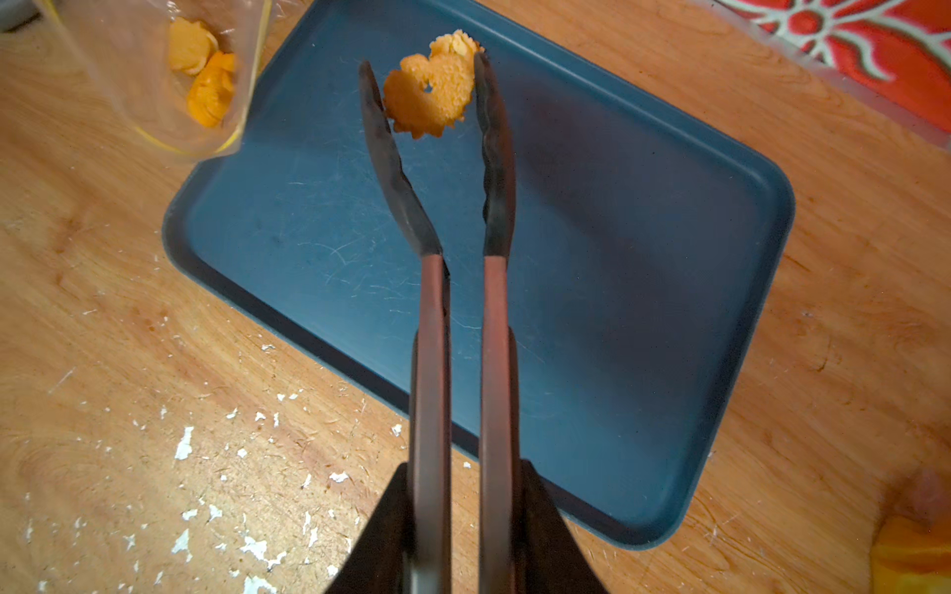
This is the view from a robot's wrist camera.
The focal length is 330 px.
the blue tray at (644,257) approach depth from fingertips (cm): 16.2
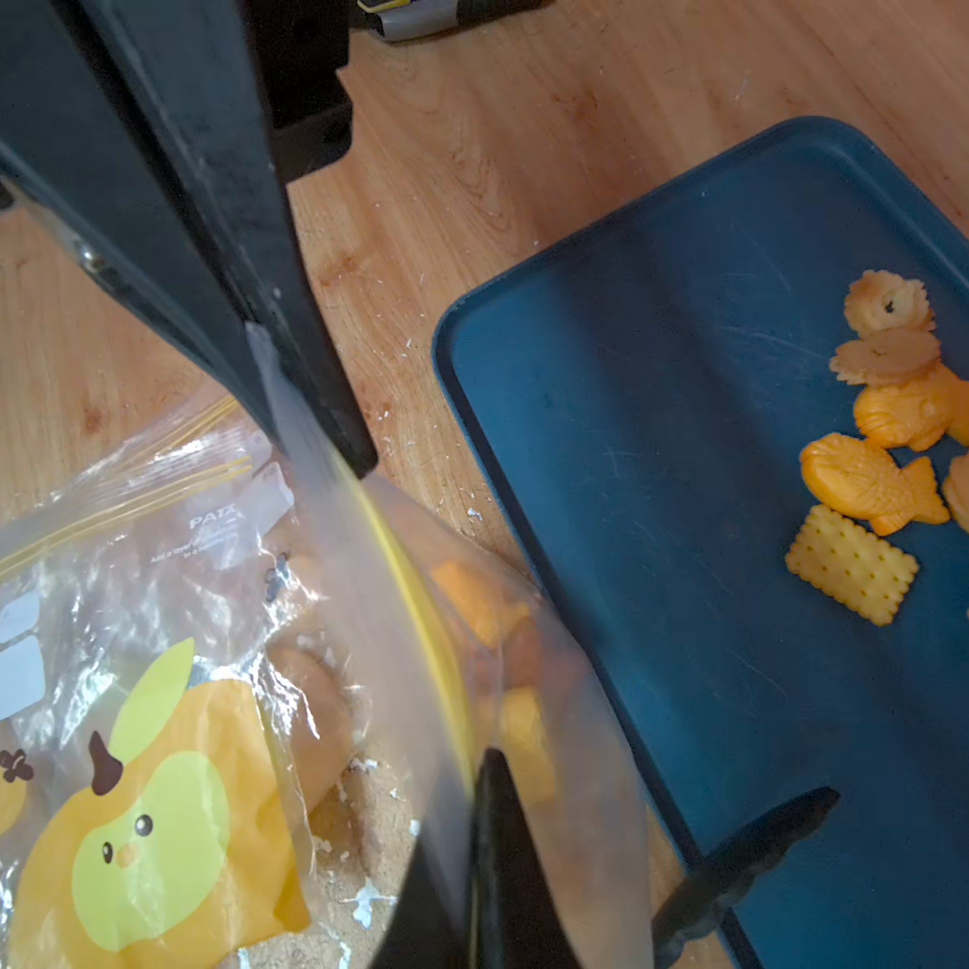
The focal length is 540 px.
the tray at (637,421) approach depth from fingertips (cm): 20.0
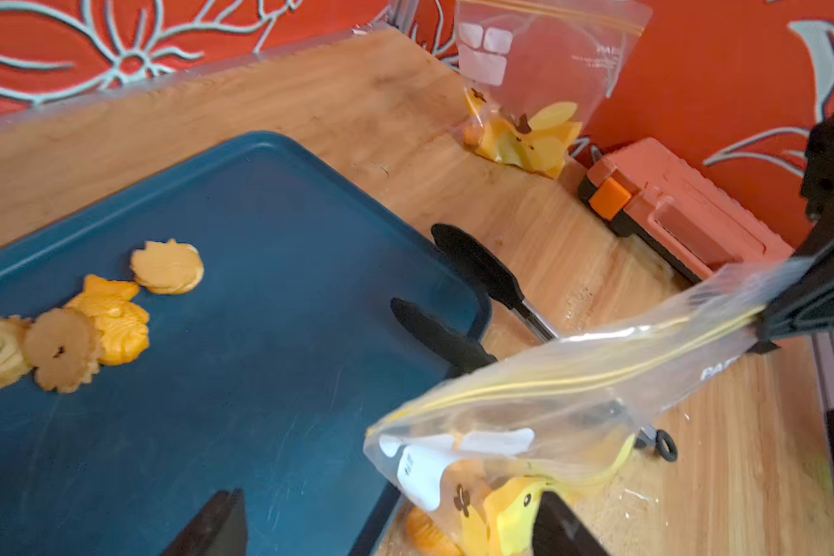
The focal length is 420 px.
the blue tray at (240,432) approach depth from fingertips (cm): 11.4
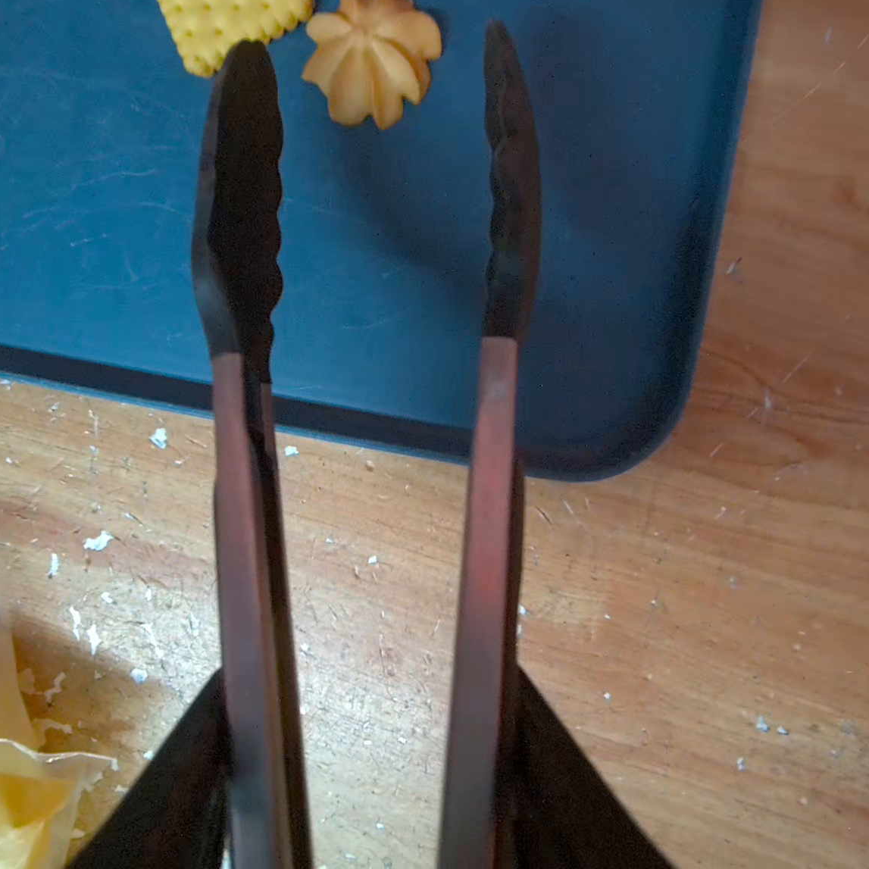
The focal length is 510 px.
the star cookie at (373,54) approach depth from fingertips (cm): 13.3
